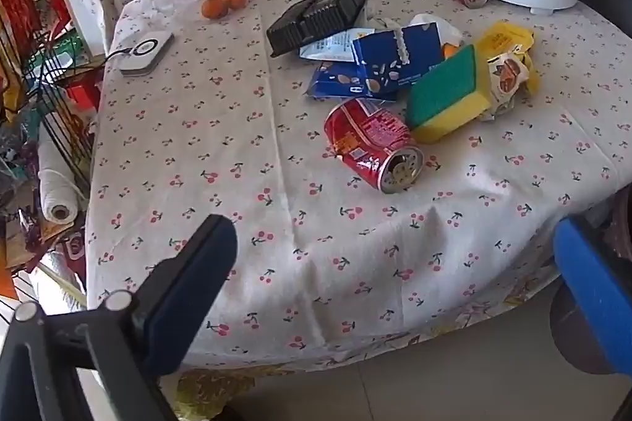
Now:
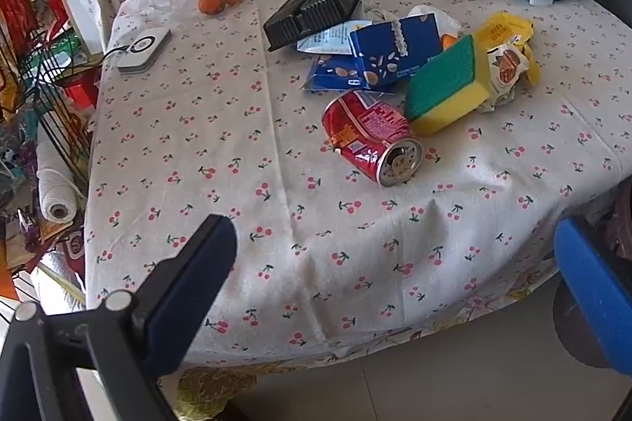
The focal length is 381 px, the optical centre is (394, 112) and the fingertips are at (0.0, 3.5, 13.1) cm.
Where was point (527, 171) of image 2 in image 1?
[526, 180]
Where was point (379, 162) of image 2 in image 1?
[380, 169]
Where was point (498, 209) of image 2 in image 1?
[496, 216]
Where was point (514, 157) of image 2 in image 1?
[513, 165]
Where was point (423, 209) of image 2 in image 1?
[424, 216]
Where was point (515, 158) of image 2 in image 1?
[514, 166]
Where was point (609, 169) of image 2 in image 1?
[607, 178]
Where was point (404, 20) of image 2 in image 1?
[406, 29]
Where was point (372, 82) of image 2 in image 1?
[374, 90]
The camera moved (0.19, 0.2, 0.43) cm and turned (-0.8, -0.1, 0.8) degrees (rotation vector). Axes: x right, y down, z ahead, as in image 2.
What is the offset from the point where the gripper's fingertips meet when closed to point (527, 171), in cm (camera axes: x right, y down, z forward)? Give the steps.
In image 1: (526, 180)
Lens distortion: small
With the camera's turn undone = (526, 180) rotated by (0.8, 0.1, -0.8) degrees = (527, 173)
Parallax in y = 173 - 171 = 2 px, too small to triangulate
Depth ~ 30.8 cm
Right of the camera ~ 11.3 cm
Down from the camera ~ 5.1 cm
Offset = (right, down, depth) - fingertips = (11.3, 5.1, 30.8) - (0.0, 3.5, 13.1) = (11.3, 1.6, 17.7) cm
Would the fingertips close on that exact spot? no
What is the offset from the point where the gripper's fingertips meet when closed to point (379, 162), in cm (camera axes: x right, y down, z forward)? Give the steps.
In image 1: (380, 169)
Lens distortion: small
With the camera's turn undone = (380, 169) rotated by (0.8, 0.1, -0.8) degrees = (381, 164)
Parallax in x = 381 - 379 = 2 px, too small to triangulate
Depth ~ 29.1 cm
Right of the camera = (x - centre x) * depth / focal length = (379 - 394) * 29.1 / 381 = -1.1 cm
Down from the camera = (y - centre y) * depth / focal length = (162 - 112) * 29.1 / 381 = 3.8 cm
Offset = (right, down, depth) - fingertips = (-1.1, 3.8, 29.1) - (0.0, 3.5, 13.1) = (-1.1, 0.3, 16.0) cm
Would the fingertips close on that exact spot? no
